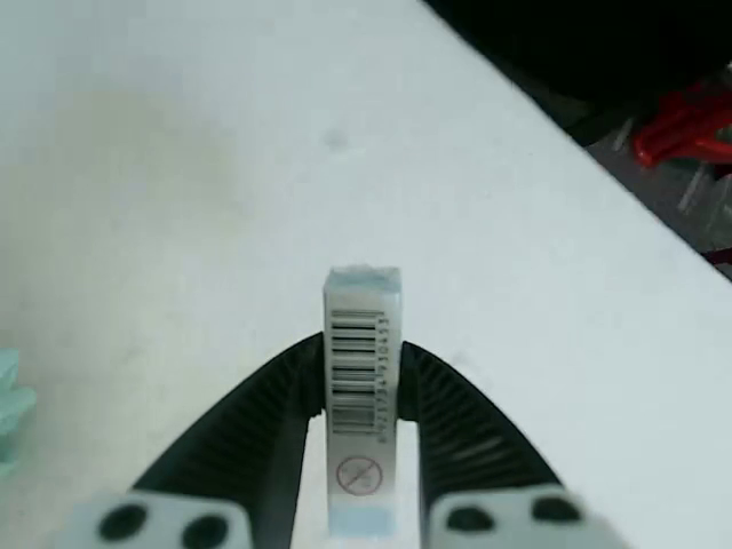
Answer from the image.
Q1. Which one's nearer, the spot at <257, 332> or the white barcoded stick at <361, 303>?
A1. The white barcoded stick at <361, 303> is closer.

